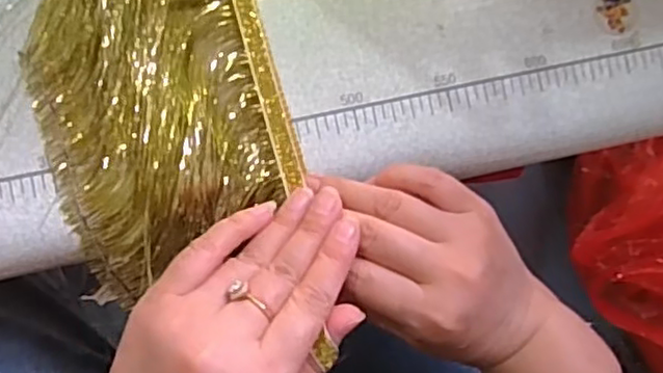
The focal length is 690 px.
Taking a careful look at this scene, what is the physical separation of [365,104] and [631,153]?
2.396ft

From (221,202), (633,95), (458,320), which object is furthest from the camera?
(633,95)

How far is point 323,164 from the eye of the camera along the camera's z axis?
35.0 centimetres

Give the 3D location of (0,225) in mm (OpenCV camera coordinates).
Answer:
(-159, 19, 328)

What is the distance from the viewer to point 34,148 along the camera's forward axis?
0.331 m

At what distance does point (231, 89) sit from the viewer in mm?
339

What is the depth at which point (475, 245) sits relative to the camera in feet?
1.038

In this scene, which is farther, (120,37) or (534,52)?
(534,52)

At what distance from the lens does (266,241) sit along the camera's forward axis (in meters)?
0.309

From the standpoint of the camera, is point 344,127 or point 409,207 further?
point 344,127

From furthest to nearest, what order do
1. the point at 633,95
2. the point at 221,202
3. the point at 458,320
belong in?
the point at 633,95, the point at 221,202, the point at 458,320

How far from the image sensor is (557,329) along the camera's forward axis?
352 millimetres

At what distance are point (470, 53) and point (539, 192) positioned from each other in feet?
2.613

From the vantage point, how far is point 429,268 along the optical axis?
30.8cm

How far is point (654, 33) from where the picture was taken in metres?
0.376

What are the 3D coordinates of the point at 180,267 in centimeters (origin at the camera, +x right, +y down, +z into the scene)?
(-6.4, 3.4, 29.1)

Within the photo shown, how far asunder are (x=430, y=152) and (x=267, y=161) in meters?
0.085

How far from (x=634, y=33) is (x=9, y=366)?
430mm

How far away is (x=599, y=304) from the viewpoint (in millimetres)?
905

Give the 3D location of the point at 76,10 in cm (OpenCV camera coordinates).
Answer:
(-12.5, -8.6, 33.2)

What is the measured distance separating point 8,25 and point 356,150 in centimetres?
18.1

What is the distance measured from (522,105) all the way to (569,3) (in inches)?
2.48
